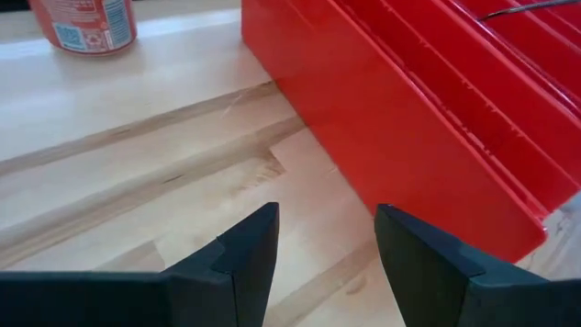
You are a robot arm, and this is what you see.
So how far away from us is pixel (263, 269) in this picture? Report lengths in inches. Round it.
It's roughly 3 in from the lens.

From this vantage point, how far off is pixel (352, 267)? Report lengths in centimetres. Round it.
21 cm, roughly.

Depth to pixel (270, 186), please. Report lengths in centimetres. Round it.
Its depth is about 23 cm.

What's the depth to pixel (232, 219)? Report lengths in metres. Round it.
Around 0.21 m.

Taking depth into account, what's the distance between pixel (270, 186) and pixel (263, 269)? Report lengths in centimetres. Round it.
That's roughly 15 cm.

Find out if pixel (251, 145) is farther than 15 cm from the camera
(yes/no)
yes

